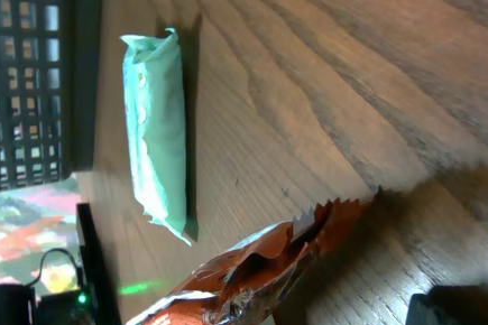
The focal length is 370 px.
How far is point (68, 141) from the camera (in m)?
0.518
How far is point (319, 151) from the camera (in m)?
0.126
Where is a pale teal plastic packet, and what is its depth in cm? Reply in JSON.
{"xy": [152, 61], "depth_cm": 20.1}
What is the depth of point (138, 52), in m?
0.224
